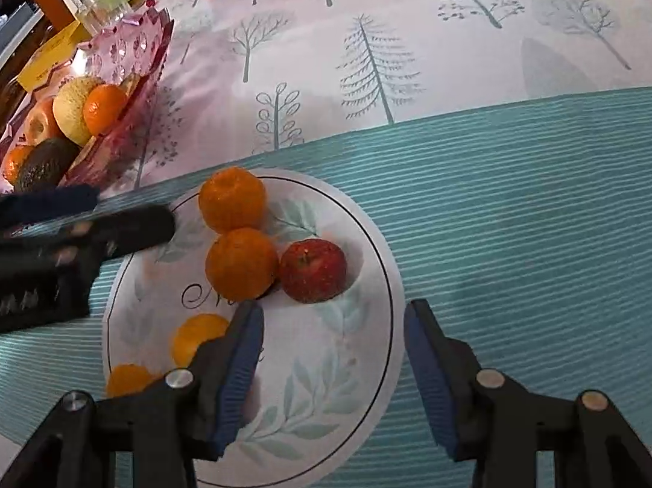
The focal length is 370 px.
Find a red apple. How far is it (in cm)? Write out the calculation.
Pixel: (313, 265)
Endpoints: (278, 270), (346, 270)
Apparent size = 346 − 278 = 68 px
Actual size ≈ 3.3 cm
Depth = focal length × actual size ÷ apparent size = 370 × 3.3 ÷ 68 = 18.0 cm
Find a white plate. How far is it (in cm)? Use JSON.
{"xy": [326, 377], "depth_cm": 17.2}
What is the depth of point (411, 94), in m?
0.247
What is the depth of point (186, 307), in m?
0.210
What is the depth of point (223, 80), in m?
0.315
